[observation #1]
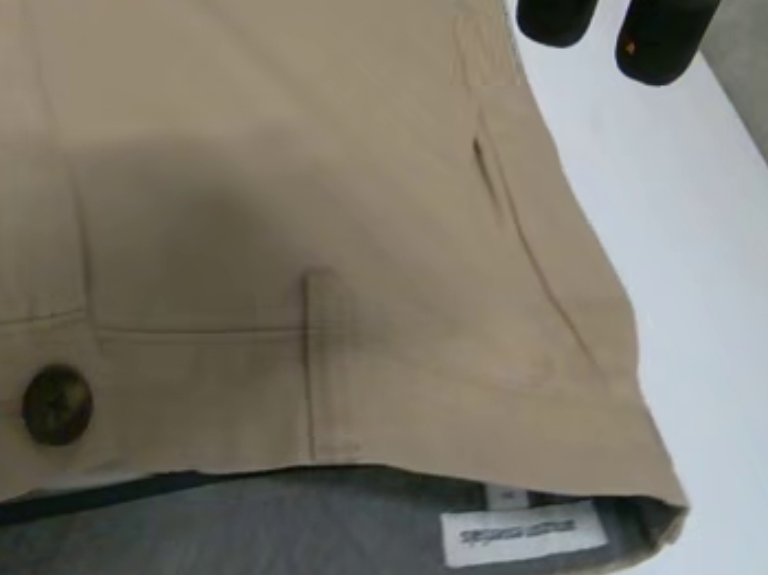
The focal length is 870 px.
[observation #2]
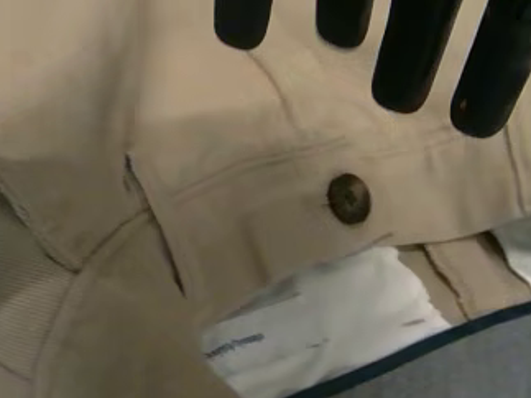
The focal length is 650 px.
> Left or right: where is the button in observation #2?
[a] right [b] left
a
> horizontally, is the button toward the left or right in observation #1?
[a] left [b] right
a
